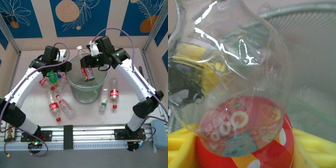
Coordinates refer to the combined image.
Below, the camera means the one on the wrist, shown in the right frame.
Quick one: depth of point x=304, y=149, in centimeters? approximately 6.4 centimeters
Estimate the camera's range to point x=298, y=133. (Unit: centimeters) approximately 8.1 centimeters
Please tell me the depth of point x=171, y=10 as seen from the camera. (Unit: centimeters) approximately 56.4 centimeters
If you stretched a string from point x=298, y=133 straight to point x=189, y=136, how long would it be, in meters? approximately 0.061 meters
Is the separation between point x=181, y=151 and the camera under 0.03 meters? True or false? false
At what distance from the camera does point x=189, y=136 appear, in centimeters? approximately 7.2 centimeters
